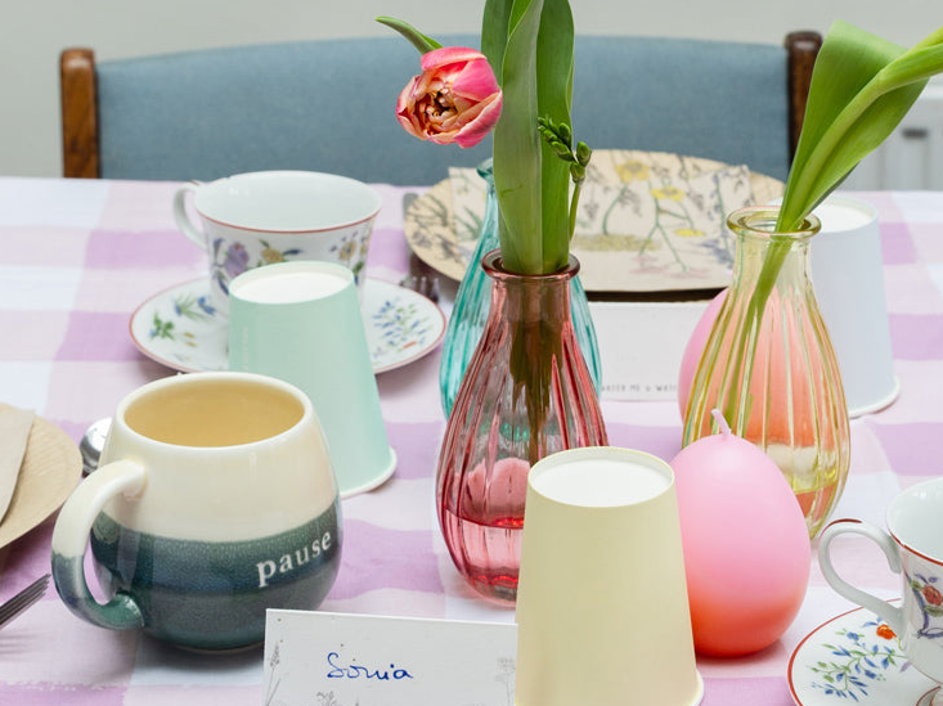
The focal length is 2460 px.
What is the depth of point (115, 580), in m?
0.910
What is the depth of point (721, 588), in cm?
91.9
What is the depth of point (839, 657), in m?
0.917
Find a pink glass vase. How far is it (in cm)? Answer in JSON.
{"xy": [511, 421], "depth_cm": 95.7}
